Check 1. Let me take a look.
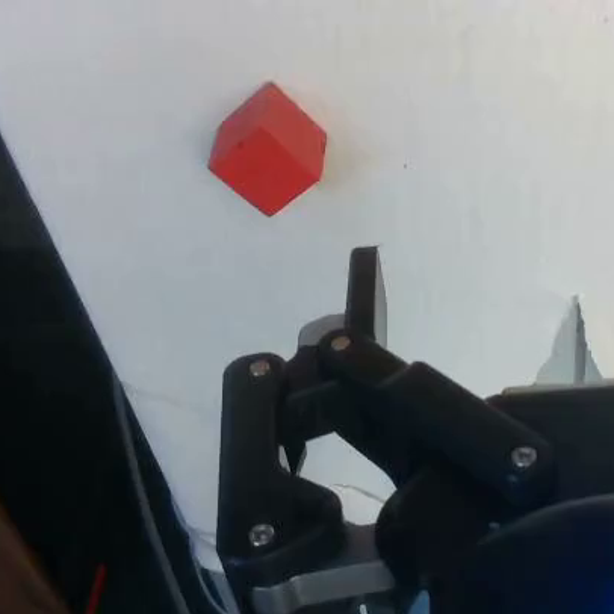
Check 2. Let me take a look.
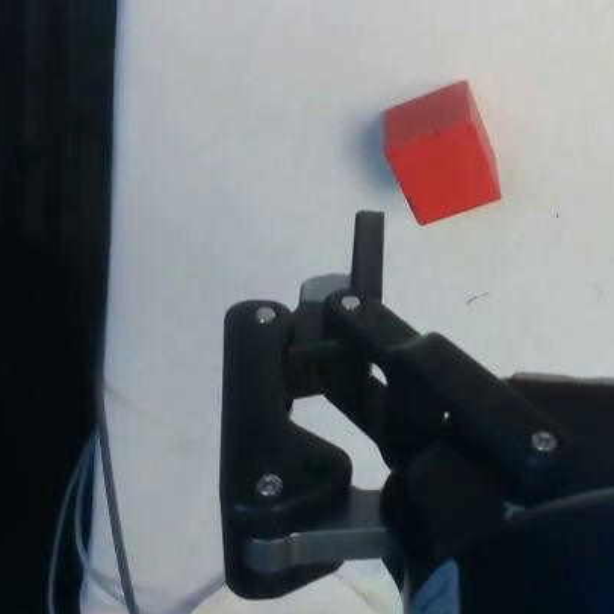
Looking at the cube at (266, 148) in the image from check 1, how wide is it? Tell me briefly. Roughly 7cm.
